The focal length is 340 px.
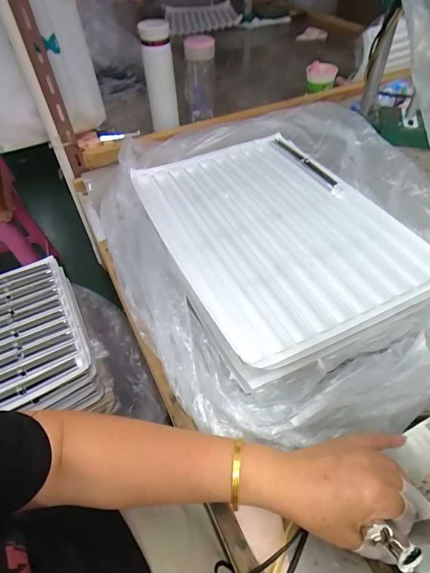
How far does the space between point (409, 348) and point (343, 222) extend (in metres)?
0.209

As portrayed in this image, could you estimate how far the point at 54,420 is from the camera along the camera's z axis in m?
0.317

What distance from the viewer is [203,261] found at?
0.489 meters

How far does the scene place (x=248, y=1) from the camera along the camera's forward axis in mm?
1415

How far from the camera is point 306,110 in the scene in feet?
2.168

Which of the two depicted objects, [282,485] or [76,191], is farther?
[76,191]

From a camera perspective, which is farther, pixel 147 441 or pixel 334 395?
pixel 334 395

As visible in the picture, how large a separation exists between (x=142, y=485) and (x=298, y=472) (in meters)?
0.131

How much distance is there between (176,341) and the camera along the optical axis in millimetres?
426

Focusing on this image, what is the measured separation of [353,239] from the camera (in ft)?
1.602

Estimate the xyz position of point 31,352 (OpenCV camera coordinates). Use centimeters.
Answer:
(-31.6, 11.3, 59.3)

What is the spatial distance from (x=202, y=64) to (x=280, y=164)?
14.29 inches

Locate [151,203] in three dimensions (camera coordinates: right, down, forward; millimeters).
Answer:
(-109, -143, 590)

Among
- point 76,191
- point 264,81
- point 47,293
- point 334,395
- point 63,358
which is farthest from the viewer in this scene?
point 264,81

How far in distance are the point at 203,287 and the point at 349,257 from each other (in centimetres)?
20.4

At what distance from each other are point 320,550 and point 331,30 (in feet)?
5.591

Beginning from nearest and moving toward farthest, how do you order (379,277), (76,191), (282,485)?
(282,485)
(379,277)
(76,191)

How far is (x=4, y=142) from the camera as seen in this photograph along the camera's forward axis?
67.0cm

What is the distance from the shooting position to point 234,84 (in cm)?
111.9

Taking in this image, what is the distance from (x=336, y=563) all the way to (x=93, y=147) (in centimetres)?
83.9

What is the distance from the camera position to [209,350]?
0.438 m

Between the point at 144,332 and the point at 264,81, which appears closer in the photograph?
the point at 144,332

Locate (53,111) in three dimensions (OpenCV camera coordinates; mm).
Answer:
(-335, -363, 713)
